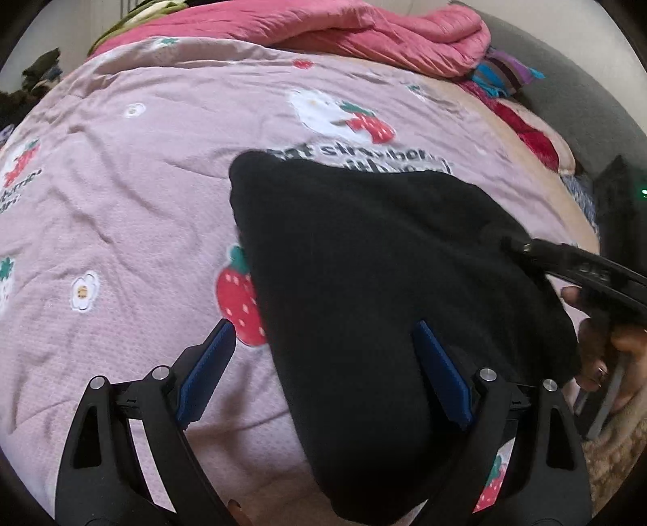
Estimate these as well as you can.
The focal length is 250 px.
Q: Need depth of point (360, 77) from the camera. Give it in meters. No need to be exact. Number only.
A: 0.43
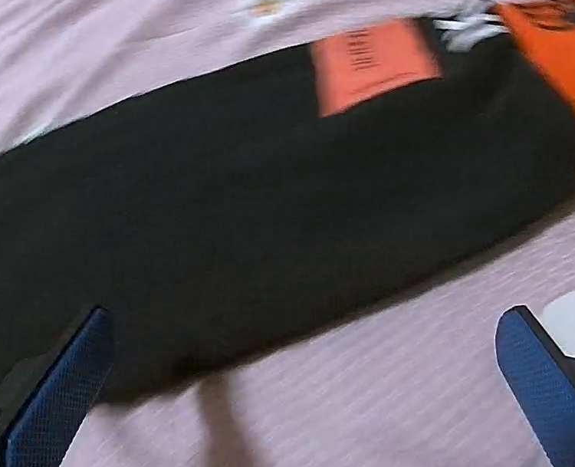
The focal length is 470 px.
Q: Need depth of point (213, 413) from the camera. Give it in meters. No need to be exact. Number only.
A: 0.13
